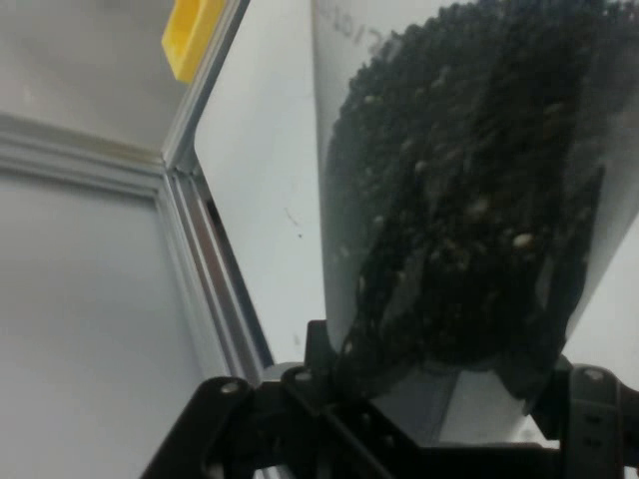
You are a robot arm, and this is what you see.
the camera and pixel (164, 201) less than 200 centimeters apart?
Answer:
yes
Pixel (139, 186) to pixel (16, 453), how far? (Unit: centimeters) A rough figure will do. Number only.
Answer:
50
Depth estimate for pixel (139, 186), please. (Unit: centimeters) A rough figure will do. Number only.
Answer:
99
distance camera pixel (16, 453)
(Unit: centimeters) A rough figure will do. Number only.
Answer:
57
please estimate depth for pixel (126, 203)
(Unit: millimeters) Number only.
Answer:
963
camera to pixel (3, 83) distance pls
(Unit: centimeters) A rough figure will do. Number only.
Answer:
103
